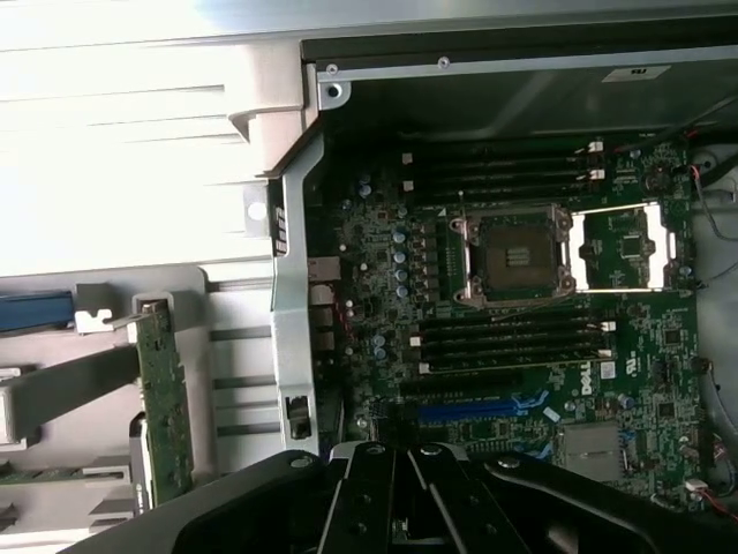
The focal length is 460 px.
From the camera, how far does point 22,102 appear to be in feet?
1.190

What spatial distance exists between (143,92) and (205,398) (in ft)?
0.825

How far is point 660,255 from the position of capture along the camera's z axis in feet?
0.999

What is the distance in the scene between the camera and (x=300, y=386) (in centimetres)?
20.3

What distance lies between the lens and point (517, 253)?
1.147 ft

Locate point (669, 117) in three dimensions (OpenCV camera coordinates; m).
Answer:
(0.217, -0.119, 0.323)

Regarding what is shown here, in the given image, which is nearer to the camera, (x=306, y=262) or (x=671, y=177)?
(x=306, y=262)

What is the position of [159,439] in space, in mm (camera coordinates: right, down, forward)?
(-138, 103, 298)

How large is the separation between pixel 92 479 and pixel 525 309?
1.154ft

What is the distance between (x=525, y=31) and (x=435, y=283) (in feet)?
0.602

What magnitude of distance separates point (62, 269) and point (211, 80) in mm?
195

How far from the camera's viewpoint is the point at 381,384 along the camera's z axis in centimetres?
35.3

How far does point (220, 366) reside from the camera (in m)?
0.368

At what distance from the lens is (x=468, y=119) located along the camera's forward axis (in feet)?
1.020

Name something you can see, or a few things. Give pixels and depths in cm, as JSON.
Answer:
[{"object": "gpu", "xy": [165, 402], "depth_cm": 31.0}, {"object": "green motherboard", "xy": [519, 346], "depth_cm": 35.0}, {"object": "case wall", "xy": [293, 287], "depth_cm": 21.0}]

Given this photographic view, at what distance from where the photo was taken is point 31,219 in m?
0.365

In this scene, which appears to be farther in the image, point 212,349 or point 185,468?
point 212,349

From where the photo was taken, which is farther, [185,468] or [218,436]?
[218,436]
